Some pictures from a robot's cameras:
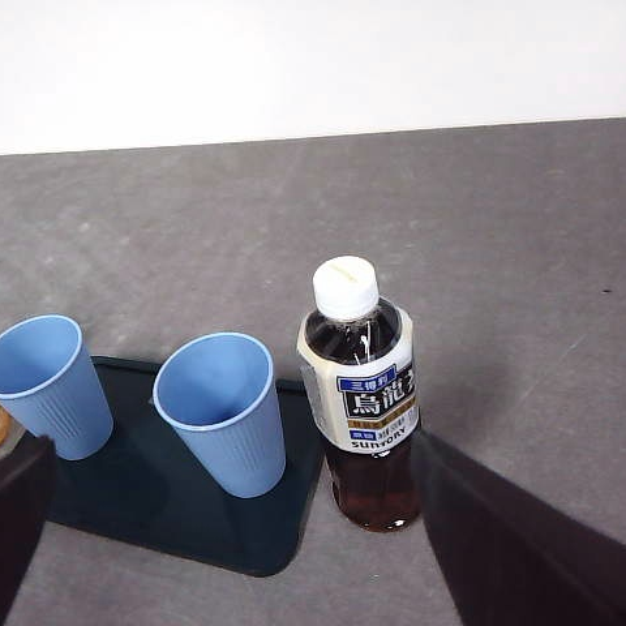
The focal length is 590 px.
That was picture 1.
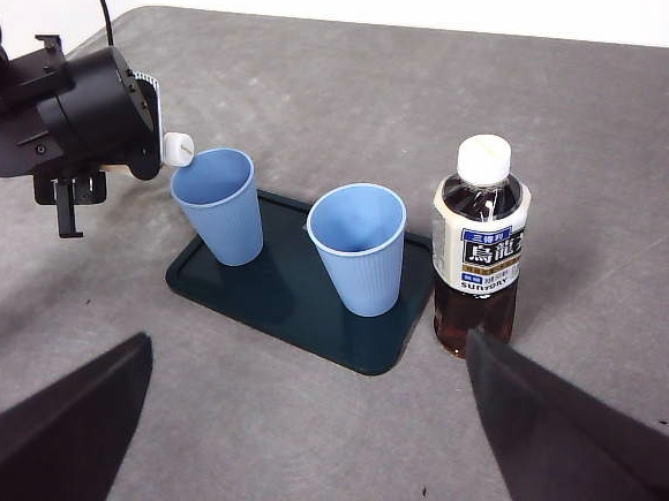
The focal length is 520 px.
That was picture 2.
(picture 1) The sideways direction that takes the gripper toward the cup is left.
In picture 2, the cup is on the left.
